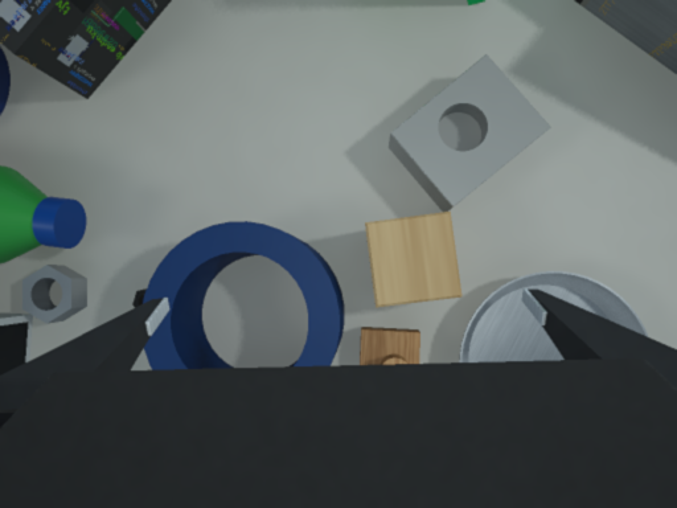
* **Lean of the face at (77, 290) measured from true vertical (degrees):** 2
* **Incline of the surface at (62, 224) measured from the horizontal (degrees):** 90
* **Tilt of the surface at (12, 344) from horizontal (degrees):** 90
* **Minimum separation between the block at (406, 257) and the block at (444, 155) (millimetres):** 6
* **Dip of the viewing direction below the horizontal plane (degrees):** 85
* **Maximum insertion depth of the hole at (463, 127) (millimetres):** 16
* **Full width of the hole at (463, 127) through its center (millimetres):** 28
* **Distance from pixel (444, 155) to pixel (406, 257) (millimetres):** 65
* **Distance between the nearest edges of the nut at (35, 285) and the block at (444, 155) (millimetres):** 216
